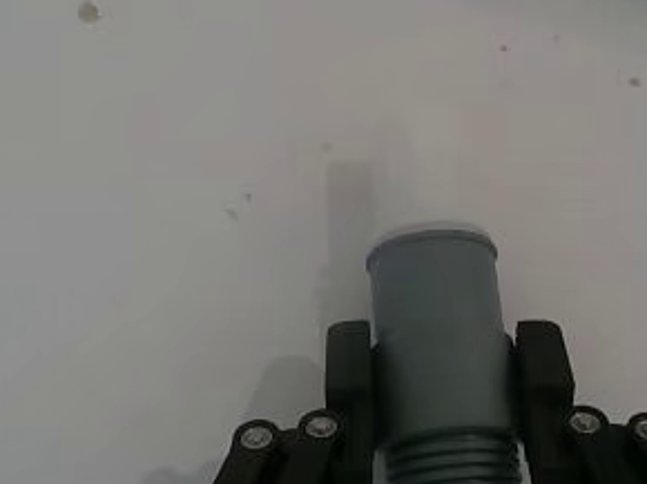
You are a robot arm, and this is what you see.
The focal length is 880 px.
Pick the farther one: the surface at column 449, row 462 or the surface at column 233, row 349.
The surface at column 233, row 349
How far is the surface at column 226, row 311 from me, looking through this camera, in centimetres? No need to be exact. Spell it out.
Eighteen centimetres
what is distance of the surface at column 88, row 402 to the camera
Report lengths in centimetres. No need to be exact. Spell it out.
Eighteen centimetres
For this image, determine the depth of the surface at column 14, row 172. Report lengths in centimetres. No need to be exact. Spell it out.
Twenty centimetres
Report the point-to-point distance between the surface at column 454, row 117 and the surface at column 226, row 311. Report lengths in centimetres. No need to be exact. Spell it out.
Seven centimetres
